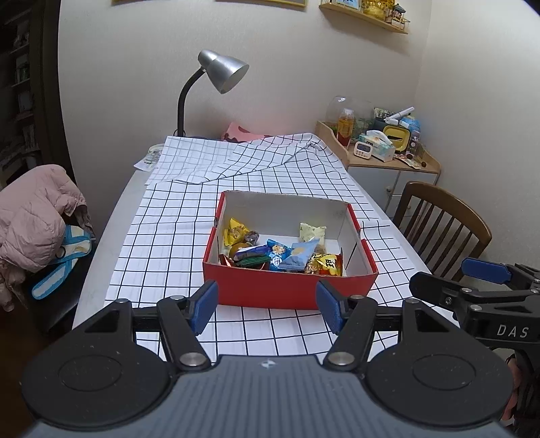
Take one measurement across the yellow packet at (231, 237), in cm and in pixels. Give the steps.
Actual size ≈ 5.8 cm
Edges: (227, 246), (240, 223)
Size in the image = sqrt((240 - 227)^2 + (246 - 223)^2) = 26 px
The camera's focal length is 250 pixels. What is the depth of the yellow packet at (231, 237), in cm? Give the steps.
Distance = focal length * actual size / size in the image = 250 * 5.8 / 26 = 55.8 cm
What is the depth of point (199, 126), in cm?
107.2
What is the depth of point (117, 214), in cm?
59.7
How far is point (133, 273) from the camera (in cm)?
45.6
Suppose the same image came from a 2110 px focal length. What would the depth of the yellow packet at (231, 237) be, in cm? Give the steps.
Distance = focal length * actual size / size in the image = 2110 * 5.8 / 26 = 470.7 cm
